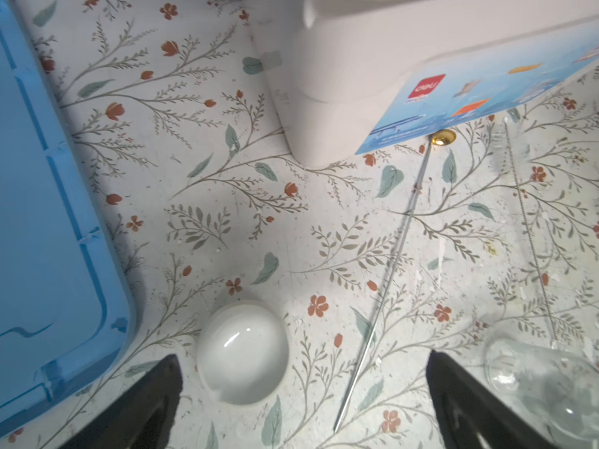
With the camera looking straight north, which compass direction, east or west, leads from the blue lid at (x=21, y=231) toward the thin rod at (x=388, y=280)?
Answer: East
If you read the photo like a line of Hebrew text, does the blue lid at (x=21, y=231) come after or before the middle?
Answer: After
